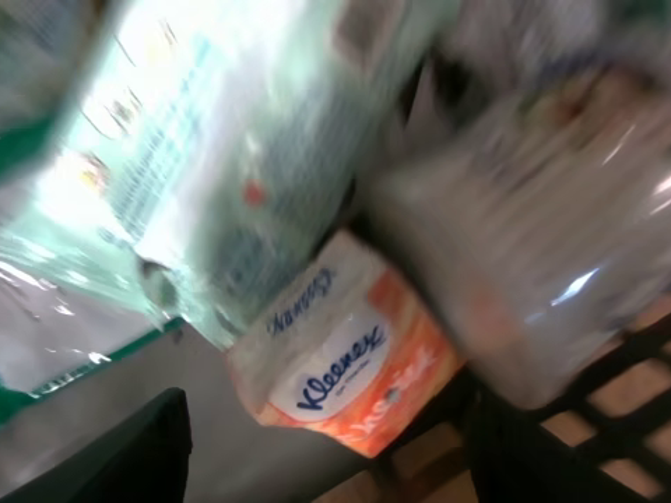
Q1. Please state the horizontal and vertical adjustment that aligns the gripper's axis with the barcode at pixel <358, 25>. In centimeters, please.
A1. right 1.0 cm, up 7.3 cm

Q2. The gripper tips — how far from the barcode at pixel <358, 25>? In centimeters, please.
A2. ~10.6 cm

